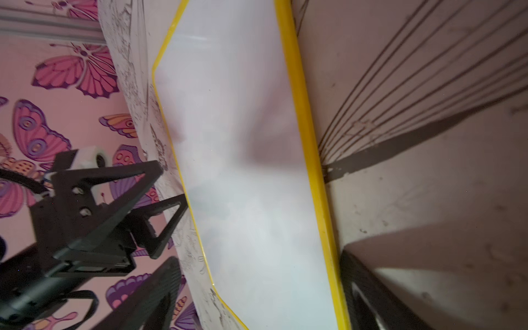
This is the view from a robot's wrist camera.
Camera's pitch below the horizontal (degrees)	40
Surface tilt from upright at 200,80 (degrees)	88
